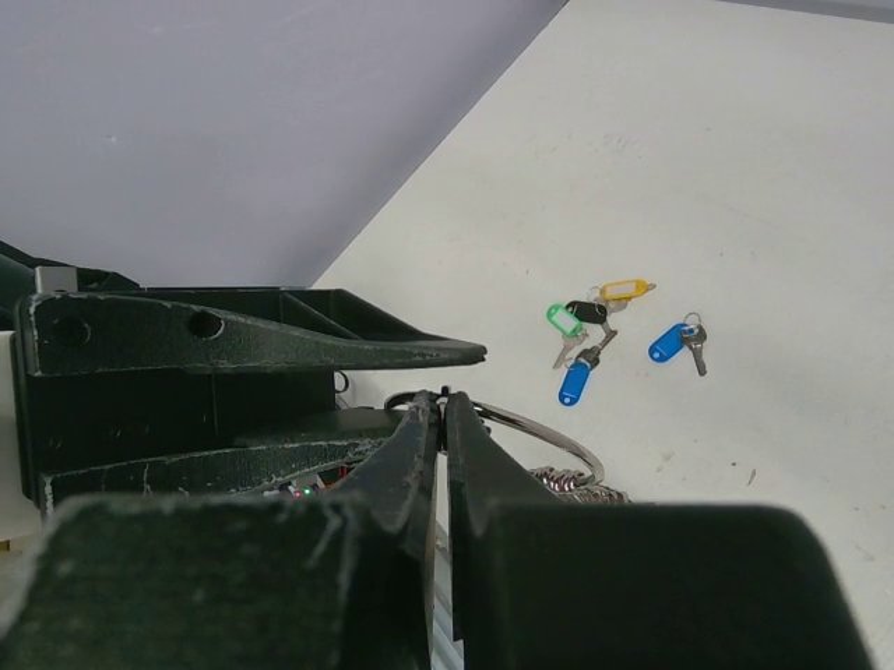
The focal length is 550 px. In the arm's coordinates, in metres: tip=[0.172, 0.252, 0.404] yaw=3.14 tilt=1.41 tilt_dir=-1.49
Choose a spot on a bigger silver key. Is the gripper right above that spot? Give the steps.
Bigger silver key: at (693, 335)
Going straight down, the gripper lands at: (669, 562)
Offset right in the image ≈ 0.059 m
Offset up in the image ≈ 0.198 m
Image right, in the arm's axes = (cos(yaw), sin(yaw)) = (cos(3.14), sin(3.14)) = (-1.000, 0.002)
Image up, in the arm's axes = (-sin(yaw), cos(yaw)) = (-0.002, -1.000)
Move = offset right × image right + offset up × image up = 0.059 × (-1.000, 0.002) + 0.198 × (-0.002, -1.000) = (-0.059, -0.198) m
Goal = tip + move = (0.172, 0.252) + (-0.059, -0.198) = (0.113, 0.054) m
Distance to move = √((-0.059)² + (-0.198)²) = 0.207 m
Lined up (within 0.02 m)? 0.207 ≥ 0.02, so no
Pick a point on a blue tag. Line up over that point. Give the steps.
Blue tag: at (579, 373)
Going straight down, the gripper lands at: (669, 562)
Offset right in the image ≈ -0.055 m
Offset up in the image ≈ 0.184 m
Image right, in the arm's axes = (cos(yaw), sin(yaw)) = (cos(3.14), sin(3.14)) = (-1.000, 0.002)
Image up, in the arm's axes = (-sin(yaw), cos(yaw)) = (-0.002, -1.000)
Move = offset right × image right + offset up × image up = -0.055 × (-1.000, 0.002) + 0.184 × (-0.002, -1.000) = (0.055, -0.184) m
Goal = tip + move = (0.172, 0.252) + (0.055, -0.184) = (0.227, 0.068) m
Distance to move = √(0.055² + (-0.184)²) = 0.192 m
Already lined up (within 0.02 m)? 0.192 ≥ 0.02, so no
